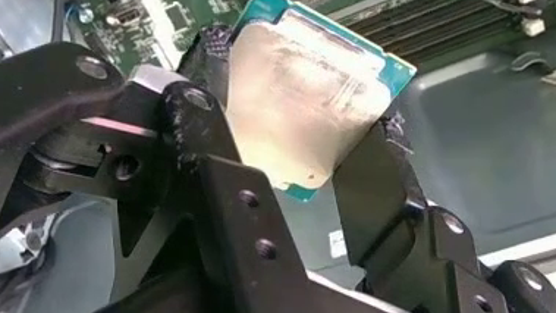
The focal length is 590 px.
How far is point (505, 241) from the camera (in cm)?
22.4
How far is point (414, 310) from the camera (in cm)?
9.9
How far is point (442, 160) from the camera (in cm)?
28.5
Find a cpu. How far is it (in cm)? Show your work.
Position in the image: (297, 91)
Opposite edges: (227, 60), (361, 135)
Apparent size = sqrt((361 - 227)^2 + (135 - 60)^2) = 154 px
Actual size: about 4.0 cm
Depth = focal length * actual size / apparent size = 590 * 4.0 / 154 = 15.3 cm
